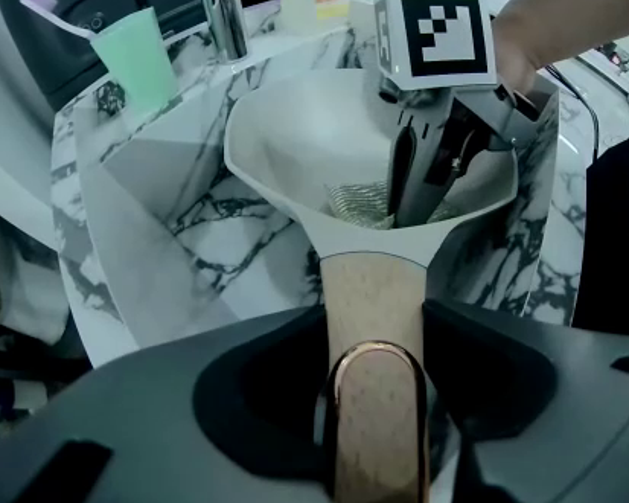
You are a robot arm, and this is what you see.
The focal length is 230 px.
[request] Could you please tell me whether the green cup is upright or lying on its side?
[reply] It's upright.
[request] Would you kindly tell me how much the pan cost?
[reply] Can't tell from the photo.
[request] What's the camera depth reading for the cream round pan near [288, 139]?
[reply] Roughly 0.29 m
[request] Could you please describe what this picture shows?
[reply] A gripper holds a pale pan by its wooden handle over a marble-patterned sink while another gripper, with a black-and-white marker on it, reaches into the pan with something mesh-like.
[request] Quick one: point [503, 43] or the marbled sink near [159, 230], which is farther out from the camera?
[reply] The marbled sink near [159, 230]
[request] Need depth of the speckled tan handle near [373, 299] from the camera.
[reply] Roughly 0.10 m
